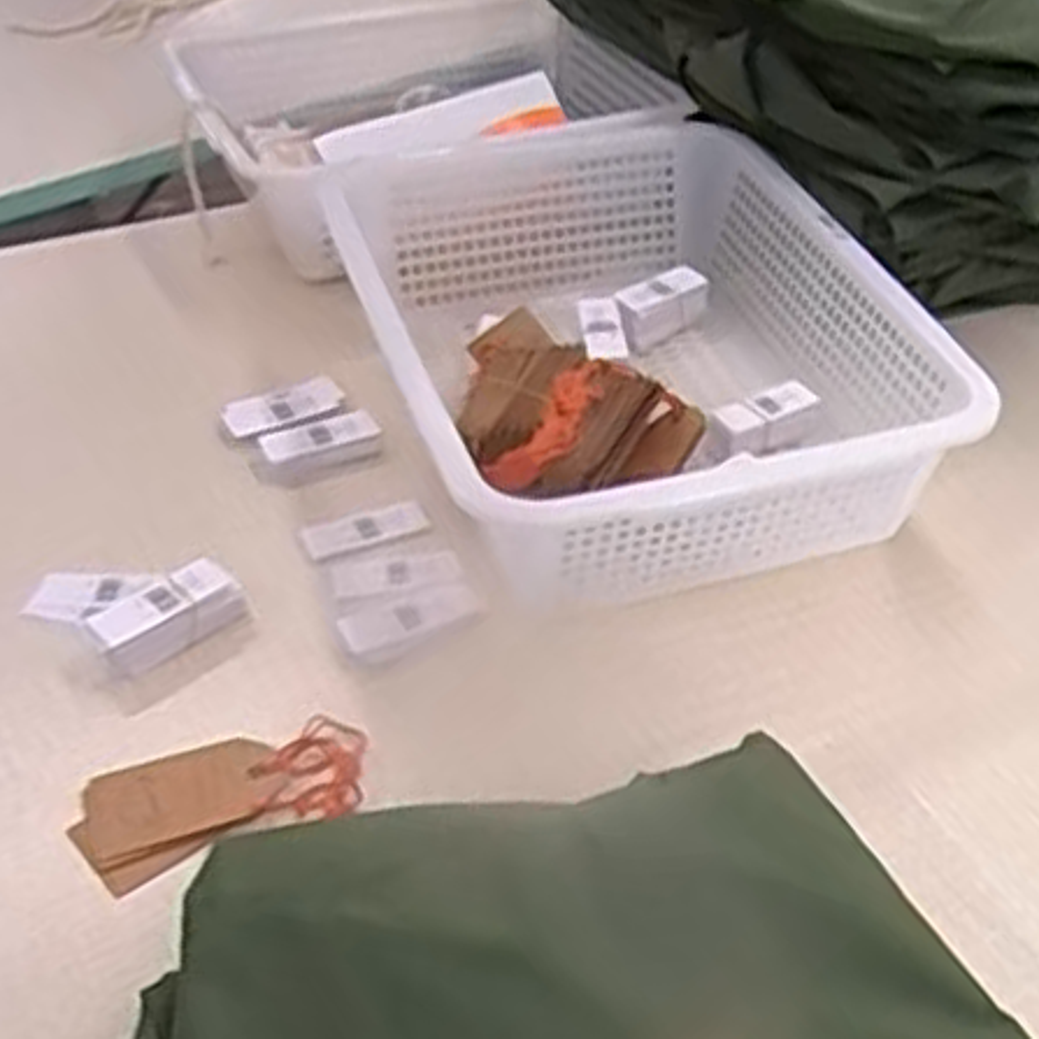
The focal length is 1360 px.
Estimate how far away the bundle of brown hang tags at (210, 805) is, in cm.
75.4
